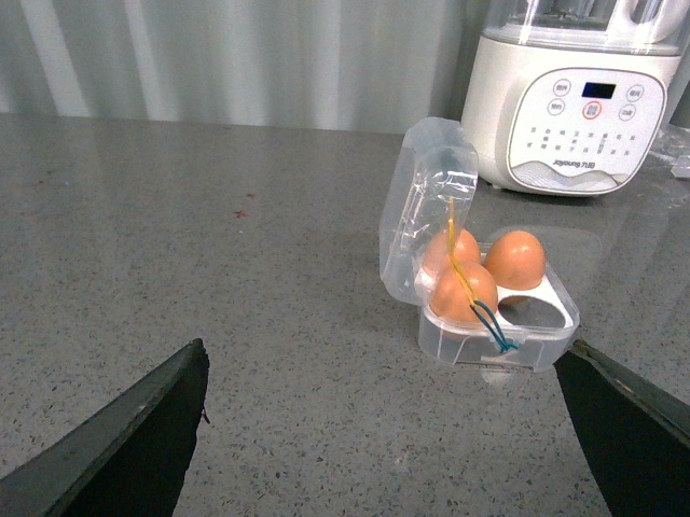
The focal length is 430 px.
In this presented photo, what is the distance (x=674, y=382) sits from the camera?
0.891 feet

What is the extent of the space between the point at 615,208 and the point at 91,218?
58.2 cm

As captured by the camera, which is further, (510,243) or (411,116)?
(411,116)

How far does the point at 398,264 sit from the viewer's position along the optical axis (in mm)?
240

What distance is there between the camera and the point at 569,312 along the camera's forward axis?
0.876 ft

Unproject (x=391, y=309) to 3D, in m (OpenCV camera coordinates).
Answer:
(0.035, 0.033, 0.318)

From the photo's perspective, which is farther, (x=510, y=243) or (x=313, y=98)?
(x=313, y=98)

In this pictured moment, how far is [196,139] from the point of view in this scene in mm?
664

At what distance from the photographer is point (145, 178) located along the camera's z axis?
1.695 feet

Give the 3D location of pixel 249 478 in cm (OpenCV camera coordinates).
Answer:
(-4.5, 10.2, 20.4)

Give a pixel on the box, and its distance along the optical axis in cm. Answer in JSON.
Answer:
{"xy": [457, 344], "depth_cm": 26.2}

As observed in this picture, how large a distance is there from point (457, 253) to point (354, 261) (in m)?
0.11

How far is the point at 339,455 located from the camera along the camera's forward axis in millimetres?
216

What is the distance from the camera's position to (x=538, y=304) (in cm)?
28.5

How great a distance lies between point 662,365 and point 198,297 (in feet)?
1.07

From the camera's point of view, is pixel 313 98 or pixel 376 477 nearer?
pixel 376 477

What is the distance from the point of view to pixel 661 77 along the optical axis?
0.43 m

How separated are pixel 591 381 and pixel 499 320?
0.18m
